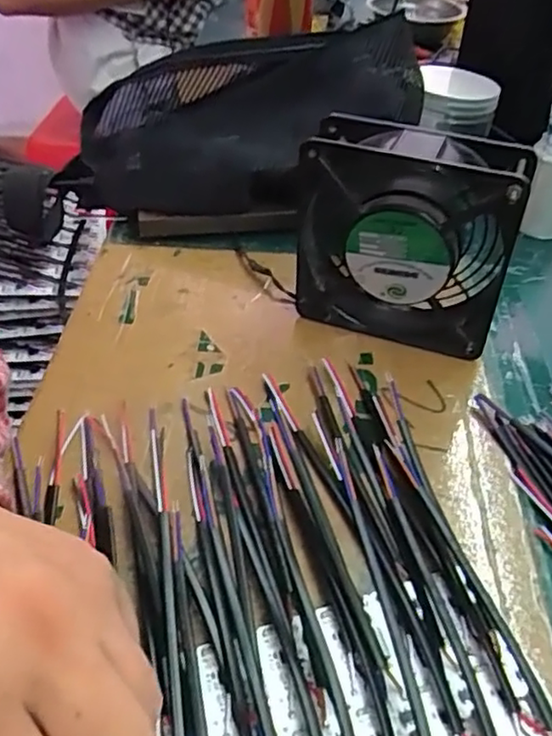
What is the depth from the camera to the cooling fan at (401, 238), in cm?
37.3
